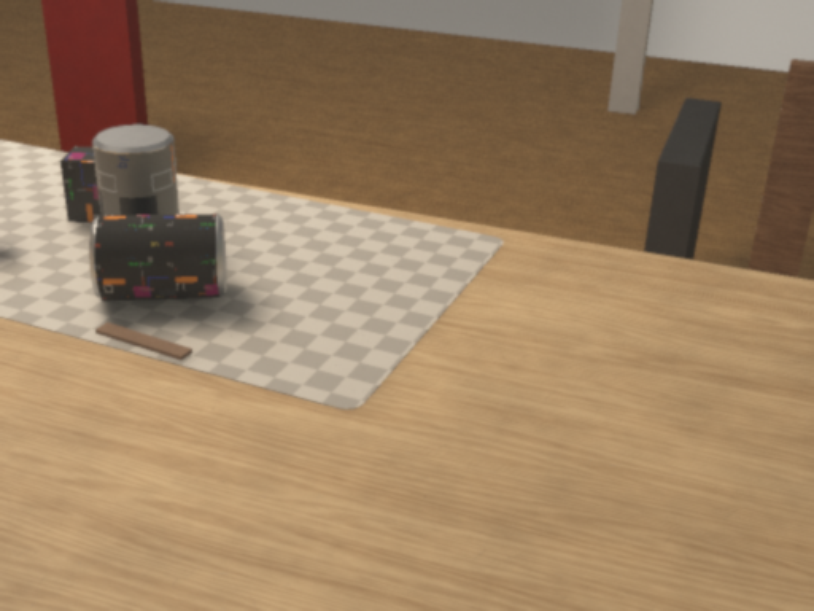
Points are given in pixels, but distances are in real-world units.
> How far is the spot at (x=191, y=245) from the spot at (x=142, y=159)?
About 4.9 in
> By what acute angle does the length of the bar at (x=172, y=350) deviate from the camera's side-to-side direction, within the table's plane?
About 27°
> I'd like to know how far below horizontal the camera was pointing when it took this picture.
About 27°
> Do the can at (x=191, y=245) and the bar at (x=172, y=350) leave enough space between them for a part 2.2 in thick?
No
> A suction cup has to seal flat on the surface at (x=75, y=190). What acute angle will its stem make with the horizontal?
About 0°
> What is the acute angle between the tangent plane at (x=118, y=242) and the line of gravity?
About 46°
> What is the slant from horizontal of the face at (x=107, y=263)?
About 72°
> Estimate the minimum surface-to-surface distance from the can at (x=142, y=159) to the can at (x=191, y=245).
About 1.6 in
